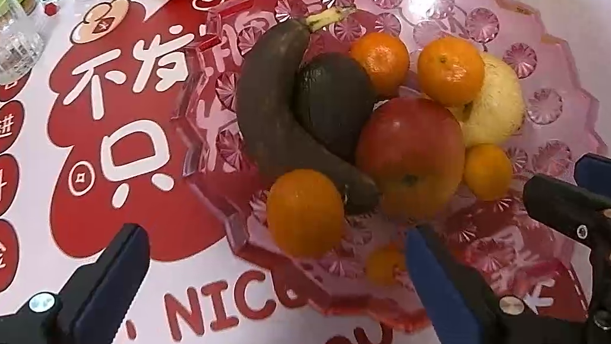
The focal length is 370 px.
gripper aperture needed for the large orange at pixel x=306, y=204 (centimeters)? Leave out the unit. 3.2
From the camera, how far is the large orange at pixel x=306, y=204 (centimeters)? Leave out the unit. 14.6
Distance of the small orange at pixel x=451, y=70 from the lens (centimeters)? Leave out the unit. 17.9
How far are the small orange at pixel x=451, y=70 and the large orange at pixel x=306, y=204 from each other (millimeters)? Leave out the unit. 109
